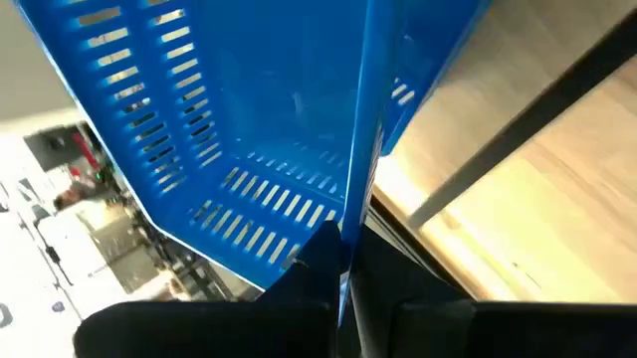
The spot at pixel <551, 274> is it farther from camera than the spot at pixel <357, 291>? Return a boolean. True
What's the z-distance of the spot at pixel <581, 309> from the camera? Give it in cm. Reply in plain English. The camera is 3 centimeters from the spot at pixel <581, 309>.
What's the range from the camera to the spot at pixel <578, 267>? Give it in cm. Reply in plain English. About 34 centimeters from the camera.
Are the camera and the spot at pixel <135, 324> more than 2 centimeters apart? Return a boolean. True
